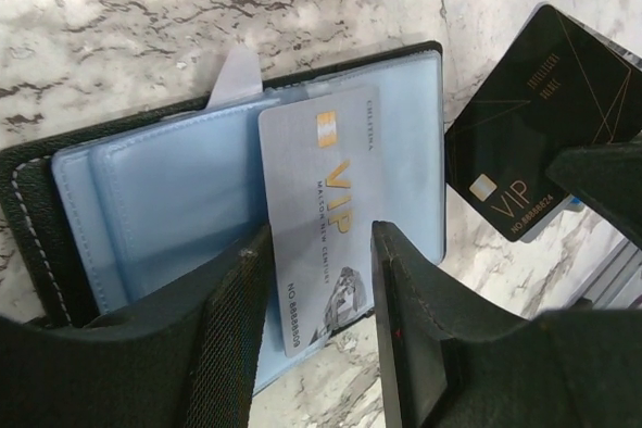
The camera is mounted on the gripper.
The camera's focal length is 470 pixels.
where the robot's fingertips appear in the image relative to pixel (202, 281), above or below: Above.
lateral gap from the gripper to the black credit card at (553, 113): Right by 85mm.
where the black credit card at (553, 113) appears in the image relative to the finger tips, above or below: Above.
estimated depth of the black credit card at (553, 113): 173mm.
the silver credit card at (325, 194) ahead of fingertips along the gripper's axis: 15mm.
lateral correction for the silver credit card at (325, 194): Right by 1mm.
